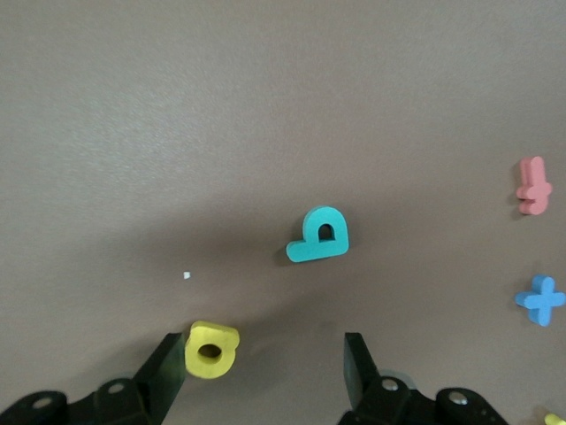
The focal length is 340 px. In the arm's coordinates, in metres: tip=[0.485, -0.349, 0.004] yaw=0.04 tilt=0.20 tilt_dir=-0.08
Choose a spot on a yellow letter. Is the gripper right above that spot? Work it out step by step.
Yellow letter: at (210, 349)
Where the gripper would land: (260, 333)
Offset right in the picture ≈ -0.025 m
Offset up in the picture ≈ -0.006 m
Picture right, in the arm's axes = (cos(yaw), sin(yaw)) = (cos(0.04), sin(0.04)) = (0.999, 0.040)
Picture up, in the arm's axes = (-sin(yaw), cos(yaw)) = (-0.040, 0.999)
Move = offset right × picture right + offset up × picture up = -0.025 × (0.999, 0.040) + (-0.006) × (-0.040, 0.999) = (-0.025, -0.007) m
Goal = tip + move = (0.485, -0.349) + (-0.025, -0.007) = (0.460, -0.356) m
Length of the move = √((-0.025)² + (-0.007)²) = 0.026 m
Lined up (within 0.02 m)? 0.026 ≥ 0.02, so no
